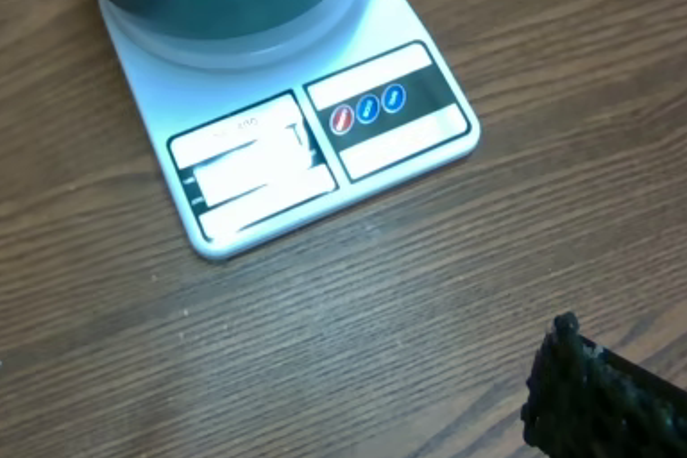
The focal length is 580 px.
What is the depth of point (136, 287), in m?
0.28
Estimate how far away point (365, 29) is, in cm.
30.3
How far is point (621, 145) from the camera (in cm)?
29.5
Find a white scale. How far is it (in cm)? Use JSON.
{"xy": [303, 115], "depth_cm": 28.7}
